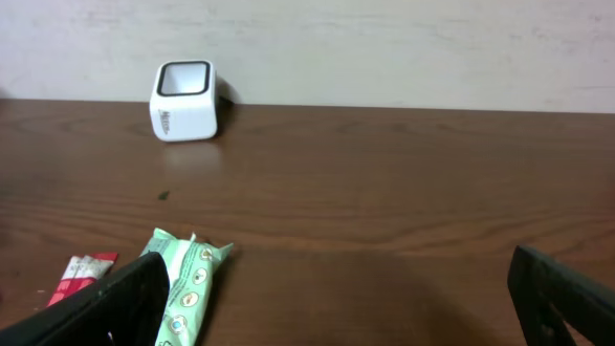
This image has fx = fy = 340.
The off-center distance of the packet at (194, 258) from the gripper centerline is 11.2 cm left.
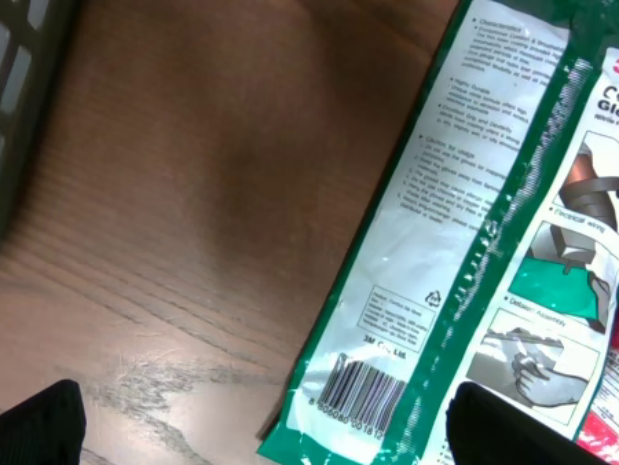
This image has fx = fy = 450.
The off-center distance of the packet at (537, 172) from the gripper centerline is 13.3 cm right.
